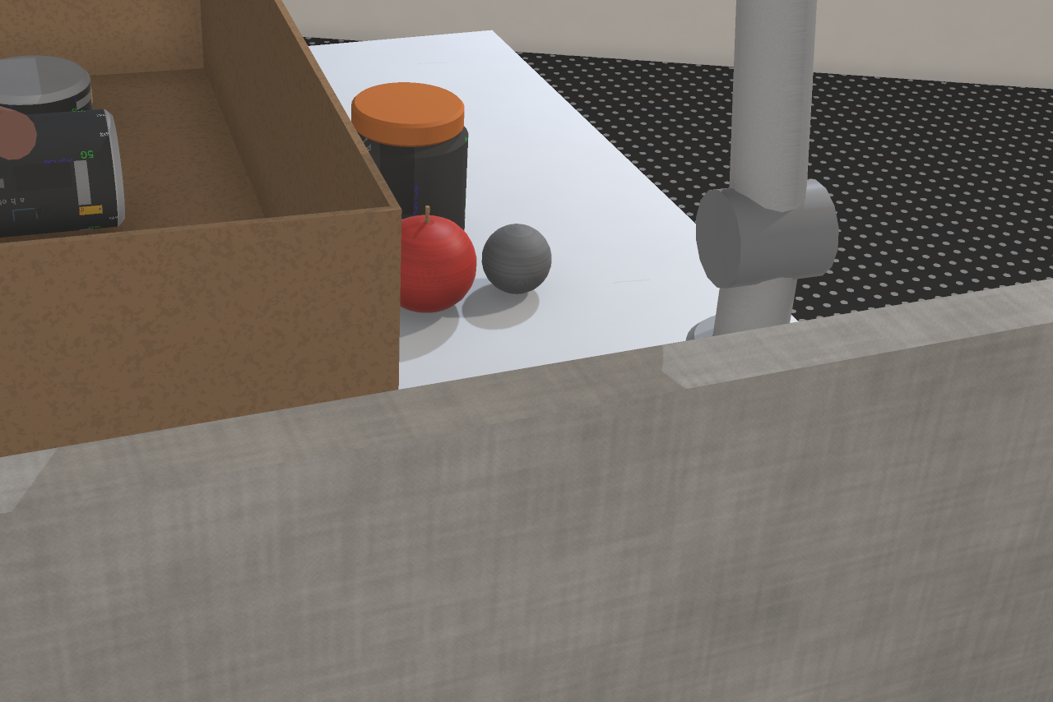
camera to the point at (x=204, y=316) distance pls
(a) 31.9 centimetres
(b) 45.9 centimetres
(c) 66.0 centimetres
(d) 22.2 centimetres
c
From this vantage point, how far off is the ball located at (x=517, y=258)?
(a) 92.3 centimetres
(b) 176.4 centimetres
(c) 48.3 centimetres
a
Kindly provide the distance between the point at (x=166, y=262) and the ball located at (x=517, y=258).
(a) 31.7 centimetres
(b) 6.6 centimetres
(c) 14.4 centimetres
a
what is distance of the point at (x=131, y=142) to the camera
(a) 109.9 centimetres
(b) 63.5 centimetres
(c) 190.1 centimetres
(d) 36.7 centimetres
a
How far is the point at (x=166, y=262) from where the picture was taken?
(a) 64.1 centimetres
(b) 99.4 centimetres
a
